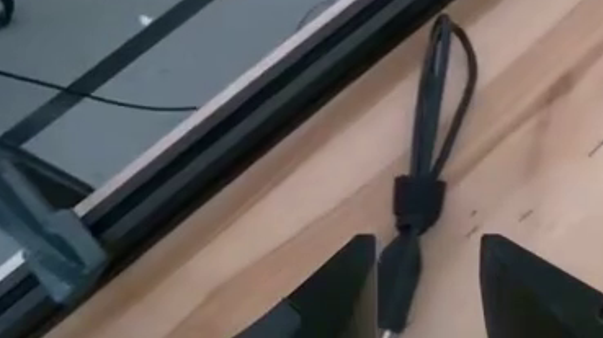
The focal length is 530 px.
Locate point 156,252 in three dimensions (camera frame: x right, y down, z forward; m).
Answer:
(-0.059, 0.034, 0.230)

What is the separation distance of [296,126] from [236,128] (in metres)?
0.03

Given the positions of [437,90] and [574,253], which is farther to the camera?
[437,90]

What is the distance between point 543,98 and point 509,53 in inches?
1.04

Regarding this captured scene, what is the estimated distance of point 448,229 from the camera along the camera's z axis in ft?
0.64

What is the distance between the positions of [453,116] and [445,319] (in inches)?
3.23

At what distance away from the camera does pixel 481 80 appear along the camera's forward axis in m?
0.22

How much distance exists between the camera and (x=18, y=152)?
26.3cm

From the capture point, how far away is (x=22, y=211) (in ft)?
0.71

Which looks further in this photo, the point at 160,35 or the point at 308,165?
the point at 160,35

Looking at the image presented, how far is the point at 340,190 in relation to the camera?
21.6 cm

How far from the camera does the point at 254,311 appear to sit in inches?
8.14

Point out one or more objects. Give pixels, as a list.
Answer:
- small black cable (424,151)

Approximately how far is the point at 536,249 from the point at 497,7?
111mm

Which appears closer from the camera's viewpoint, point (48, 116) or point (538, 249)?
point (538, 249)

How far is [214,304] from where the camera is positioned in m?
0.21

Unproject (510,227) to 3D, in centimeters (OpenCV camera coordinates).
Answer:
(7.8, 2.2, 18.9)

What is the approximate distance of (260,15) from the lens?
141.6 centimetres
